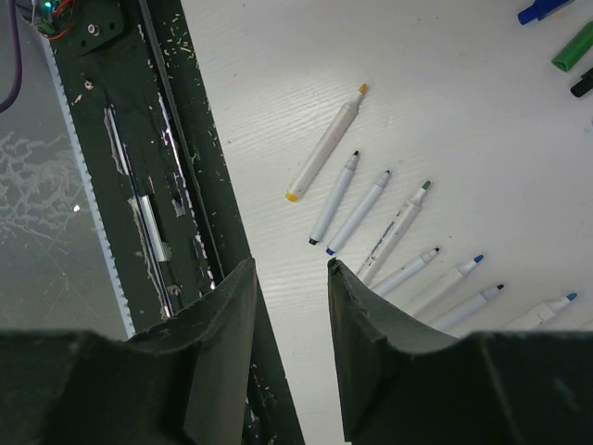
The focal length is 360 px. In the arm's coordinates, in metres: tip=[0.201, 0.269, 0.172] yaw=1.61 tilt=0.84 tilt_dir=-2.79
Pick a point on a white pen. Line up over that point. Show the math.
White pen: at (357, 215)
Going straight down, the gripper lands at: (355, 225)
Error right in the image ~ 0.001 m
Error up in the image ~ 0.008 m
Image right, in the arm's axes = (cos(yaw), sin(yaw)) = (cos(1.61), sin(1.61)) = (-0.039, 0.999)
Image up, in the arm's axes = (-sin(yaw), cos(yaw)) = (-0.999, -0.039)
Move = error right * image right + error up * image up = 0.001 * (-0.039, 0.999) + 0.008 * (-0.999, -0.039) = (-0.008, 0.001) m
Goal = tip + move = (0.201, 0.269) + (-0.008, 0.001) = (0.193, 0.270) m
Length of the move = sqrt((-0.008)**2 + 0.001**2) = 0.008 m
Already lined up (within 0.02 m)? 0.008 < 0.02, so yes
